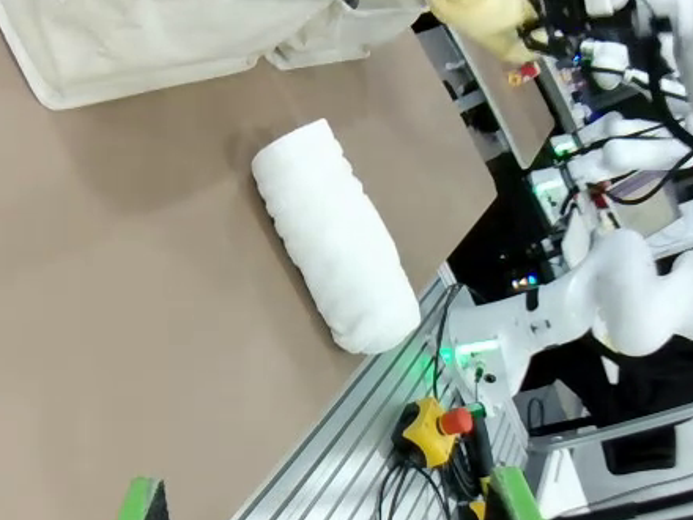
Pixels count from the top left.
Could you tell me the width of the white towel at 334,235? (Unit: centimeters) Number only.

8.5

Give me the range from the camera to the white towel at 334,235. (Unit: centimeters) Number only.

48.2

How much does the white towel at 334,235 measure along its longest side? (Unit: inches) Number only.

8.1

